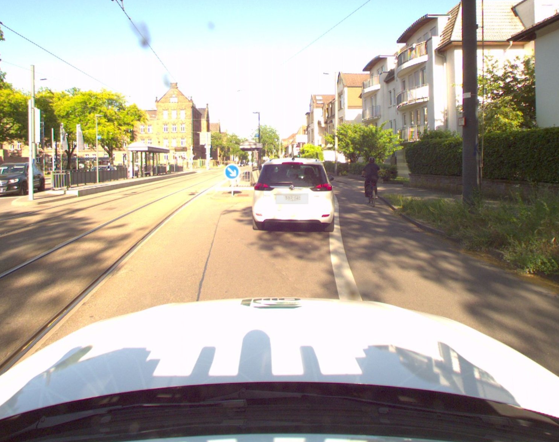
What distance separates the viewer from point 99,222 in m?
9.62

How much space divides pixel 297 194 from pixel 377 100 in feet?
101

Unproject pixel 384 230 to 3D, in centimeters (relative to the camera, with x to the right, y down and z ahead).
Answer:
(233, 17, 836)

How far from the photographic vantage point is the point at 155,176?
35.2 m

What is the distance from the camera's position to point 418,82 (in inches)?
1034

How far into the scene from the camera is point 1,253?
6.50 m

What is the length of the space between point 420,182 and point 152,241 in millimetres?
14488

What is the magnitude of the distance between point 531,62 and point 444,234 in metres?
16.4

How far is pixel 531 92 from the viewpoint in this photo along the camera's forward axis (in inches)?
745

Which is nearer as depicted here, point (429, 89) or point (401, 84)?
point (429, 89)

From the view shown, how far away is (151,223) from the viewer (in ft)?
30.7

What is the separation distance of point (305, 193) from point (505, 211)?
12.7 feet

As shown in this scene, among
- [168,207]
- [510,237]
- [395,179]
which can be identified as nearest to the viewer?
[510,237]

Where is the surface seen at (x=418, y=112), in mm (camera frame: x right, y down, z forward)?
(10462, -8118, 26981)

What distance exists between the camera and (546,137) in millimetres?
10137

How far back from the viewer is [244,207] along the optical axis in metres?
12.4

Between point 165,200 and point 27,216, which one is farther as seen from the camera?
point 165,200

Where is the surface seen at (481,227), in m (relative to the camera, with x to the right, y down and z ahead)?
(3.57, 0.07, 6.73)

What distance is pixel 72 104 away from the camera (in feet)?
160

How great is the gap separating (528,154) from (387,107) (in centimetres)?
2426

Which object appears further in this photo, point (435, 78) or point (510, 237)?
point (435, 78)

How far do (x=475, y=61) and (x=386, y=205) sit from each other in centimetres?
587

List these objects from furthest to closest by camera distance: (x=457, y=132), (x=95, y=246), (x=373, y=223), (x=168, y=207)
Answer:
(x=457, y=132) > (x=168, y=207) > (x=373, y=223) > (x=95, y=246)
